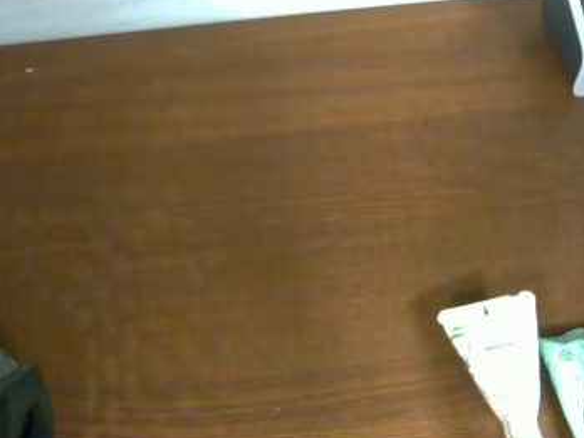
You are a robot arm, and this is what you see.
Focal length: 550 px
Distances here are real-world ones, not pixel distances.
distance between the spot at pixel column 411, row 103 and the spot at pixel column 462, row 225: 0.141 metres.
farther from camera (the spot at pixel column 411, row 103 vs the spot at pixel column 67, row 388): The spot at pixel column 411, row 103.
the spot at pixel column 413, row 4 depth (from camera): 0.598 metres.
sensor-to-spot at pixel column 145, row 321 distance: 0.492 metres.
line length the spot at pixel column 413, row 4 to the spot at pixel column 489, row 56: 0.106 metres.
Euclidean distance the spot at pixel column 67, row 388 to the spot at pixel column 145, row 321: 0.082 metres.
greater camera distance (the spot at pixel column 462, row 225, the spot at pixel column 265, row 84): The spot at pixel column 265, row 84.
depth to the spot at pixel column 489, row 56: 0.563 metres.
